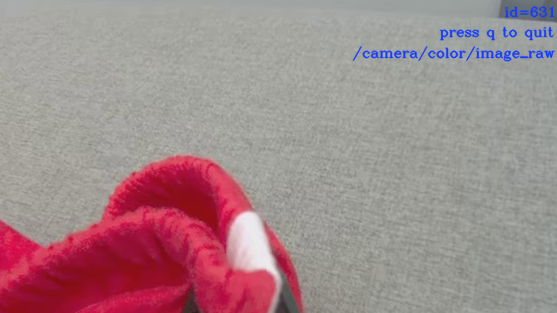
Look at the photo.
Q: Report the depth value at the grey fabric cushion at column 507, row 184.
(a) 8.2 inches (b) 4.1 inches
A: (a)
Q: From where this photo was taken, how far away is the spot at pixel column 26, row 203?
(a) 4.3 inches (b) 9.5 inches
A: (b)
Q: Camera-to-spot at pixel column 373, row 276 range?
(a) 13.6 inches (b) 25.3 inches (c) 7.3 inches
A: (c)
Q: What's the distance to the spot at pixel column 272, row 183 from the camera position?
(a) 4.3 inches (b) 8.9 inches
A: (b)
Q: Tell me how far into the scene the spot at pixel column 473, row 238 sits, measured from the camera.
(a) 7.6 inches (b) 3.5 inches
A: (a)
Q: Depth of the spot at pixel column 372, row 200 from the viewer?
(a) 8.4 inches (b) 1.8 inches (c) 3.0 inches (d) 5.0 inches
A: (a)
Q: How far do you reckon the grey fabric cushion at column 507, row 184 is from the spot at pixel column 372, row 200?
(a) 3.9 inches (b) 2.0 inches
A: (b)
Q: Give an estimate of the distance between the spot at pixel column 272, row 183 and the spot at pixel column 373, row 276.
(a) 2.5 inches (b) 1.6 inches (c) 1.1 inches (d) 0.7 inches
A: (a)
